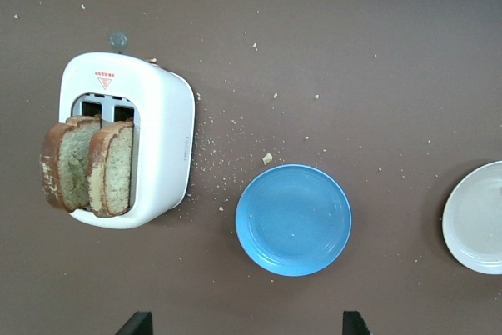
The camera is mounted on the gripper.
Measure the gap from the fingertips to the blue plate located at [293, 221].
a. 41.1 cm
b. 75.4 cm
a. 41.1 cm
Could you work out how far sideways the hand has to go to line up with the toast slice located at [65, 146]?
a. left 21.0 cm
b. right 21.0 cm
a. left 21.0 cm
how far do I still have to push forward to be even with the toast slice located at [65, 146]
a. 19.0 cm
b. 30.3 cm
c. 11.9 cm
a. 19.0 cm
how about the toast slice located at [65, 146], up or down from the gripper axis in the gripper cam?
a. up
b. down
a. up
